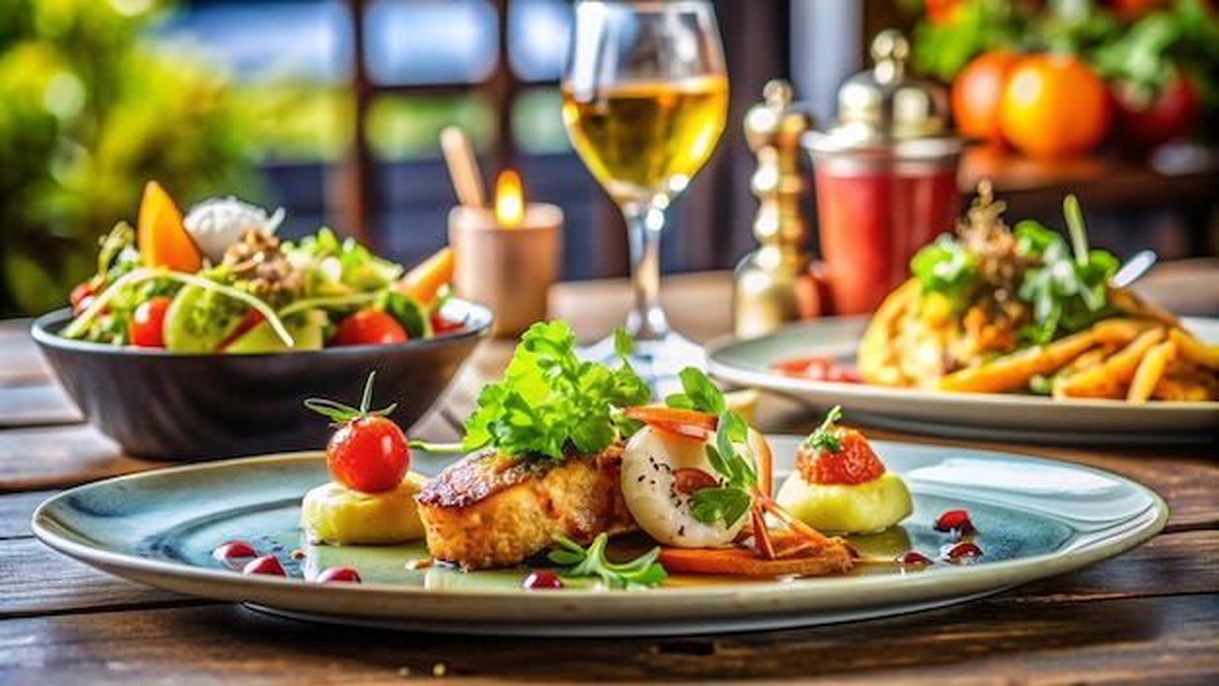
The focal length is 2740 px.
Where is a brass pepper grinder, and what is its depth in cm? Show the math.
Position in the image: (775, 221)
Edges: (772, 330), (779, 80)
Apparent size = sqrt((779 - 772)**2 + (330 - 80)**2) = 250 px
Actual size ~ 10.8 cm
Distance = focal length * actual size / apparent size = 2740 * 10.8 / 250 = 118.4 cm
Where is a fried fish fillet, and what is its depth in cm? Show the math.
Position in the image: (520, 505)
Edges: (423, 521), (620, 490)
Apparent size = sqrt((620 - 423)**2 + (521 - 490)**2) = 199 px
Actual size ~ 5.6 cm
Distance = focal length * actual size / apparent size = 2740 * 5.6 / 199 = 77.1 cm
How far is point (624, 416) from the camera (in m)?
0.799
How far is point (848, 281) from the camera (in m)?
1.228
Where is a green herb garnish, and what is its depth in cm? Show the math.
Position in the image: (1021, 271)
Edges: (918, 252), (1107, 287)
Apparent size = sqrt((1107 - 918)**2 + (287 - 252)**2) = 192 px
Actual size ~ 7.2 cm
Distance = focal length * actual size / apparent size = 2740 * 7.2 / 192 = 102.8 cm
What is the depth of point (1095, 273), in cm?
101.3
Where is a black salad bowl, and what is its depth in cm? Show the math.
Position in the image: (250, 388)
Edges: (74, 400), (456, 373)
Apparent size = sqrt((456 - 74)**2 + (400 - 373)**2) = 383 px
Actual size ~ 13.2 cm
Distance = focal length * actual size / apparent size = 2740 * 13.2 / 383 = 94.4 cm
